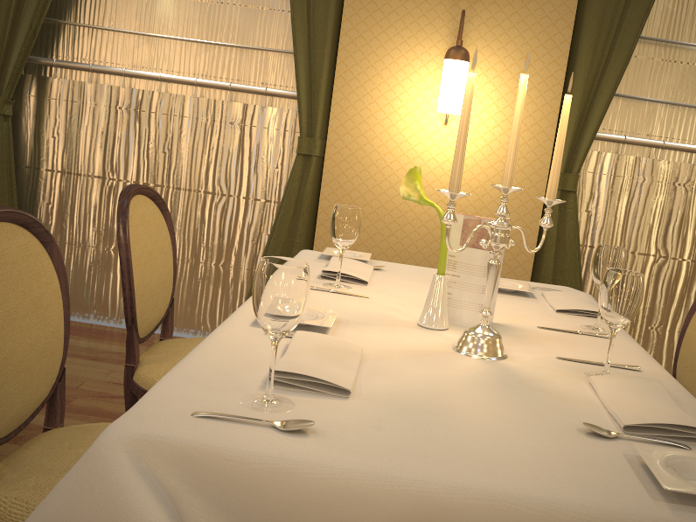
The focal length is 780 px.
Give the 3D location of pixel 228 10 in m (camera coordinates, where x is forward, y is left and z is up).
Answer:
(3.95, 0.61, 1.27)

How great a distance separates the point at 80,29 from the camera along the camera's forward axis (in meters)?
4.03

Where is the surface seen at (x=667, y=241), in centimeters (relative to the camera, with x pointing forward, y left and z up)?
(388, -161, 10)

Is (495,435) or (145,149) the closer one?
(495,435)

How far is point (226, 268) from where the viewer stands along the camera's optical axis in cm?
411

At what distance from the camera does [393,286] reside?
2.30m

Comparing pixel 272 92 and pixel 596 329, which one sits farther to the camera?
pixel 272 92

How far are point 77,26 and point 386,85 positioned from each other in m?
1.66

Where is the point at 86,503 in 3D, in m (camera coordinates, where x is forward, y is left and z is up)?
(1.02, 0.34, -0.31)

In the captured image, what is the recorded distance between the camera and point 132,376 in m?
2.21

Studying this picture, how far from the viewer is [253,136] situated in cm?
399

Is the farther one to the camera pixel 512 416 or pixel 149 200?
pixel 149 200

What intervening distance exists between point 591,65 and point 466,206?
883 millimetres

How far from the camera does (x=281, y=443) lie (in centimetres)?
107

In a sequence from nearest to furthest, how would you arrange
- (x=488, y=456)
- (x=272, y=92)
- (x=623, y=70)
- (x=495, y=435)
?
(x=488, y=456) < (x=495, y=435) < (x=623, y=70) < (x=272, y=92)

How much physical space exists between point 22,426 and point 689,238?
3306 millimetres

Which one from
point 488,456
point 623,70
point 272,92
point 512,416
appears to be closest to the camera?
point 488,456

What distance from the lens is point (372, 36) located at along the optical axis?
145 inches

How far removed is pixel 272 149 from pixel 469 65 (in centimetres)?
108

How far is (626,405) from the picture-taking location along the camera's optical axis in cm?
140

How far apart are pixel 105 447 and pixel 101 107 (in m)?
3.33

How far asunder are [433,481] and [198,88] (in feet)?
11.0

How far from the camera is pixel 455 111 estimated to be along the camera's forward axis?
339cm
